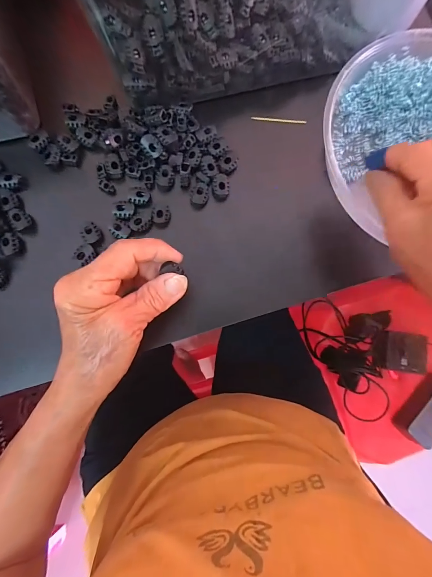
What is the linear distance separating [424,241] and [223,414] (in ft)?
0.890

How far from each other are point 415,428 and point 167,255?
55.0 cm

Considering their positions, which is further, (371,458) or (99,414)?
(371,458)

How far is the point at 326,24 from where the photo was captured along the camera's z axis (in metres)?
0.299

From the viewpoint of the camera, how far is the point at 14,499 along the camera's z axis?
21.6 centimetres

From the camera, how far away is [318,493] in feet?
0.749

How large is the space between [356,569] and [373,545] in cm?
2.0

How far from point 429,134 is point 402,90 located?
0.176 ft

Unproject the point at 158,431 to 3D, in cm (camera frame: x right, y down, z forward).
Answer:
(-7.0, 17.4, 35.1)

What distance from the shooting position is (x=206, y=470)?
0.280 meters

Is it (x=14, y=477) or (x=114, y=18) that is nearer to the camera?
(x=14, y=477)

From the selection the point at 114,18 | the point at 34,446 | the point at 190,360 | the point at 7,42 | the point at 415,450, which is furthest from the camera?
the point at 190,360

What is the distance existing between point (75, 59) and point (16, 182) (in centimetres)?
15.5

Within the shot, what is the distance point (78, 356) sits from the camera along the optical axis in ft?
0.607

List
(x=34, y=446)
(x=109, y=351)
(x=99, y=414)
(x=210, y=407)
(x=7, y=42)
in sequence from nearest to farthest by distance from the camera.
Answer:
1. (x=109, y=351)
2. (x=34, y=446)
3. (x=7, y=42)
4. (x=210, y=407)
5. (x=99, y=414)

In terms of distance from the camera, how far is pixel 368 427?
55.4 cm

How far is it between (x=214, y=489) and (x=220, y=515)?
0.030m

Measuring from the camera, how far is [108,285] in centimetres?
18.1

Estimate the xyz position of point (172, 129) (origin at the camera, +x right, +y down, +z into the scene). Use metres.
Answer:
(-0.043, -0.154, 0.281)

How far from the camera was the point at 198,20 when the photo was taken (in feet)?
0.824

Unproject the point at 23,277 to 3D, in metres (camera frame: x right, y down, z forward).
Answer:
(-0.189, -0.010, 0.283)

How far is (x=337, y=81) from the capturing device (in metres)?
0.272

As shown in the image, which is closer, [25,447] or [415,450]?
[25,447]
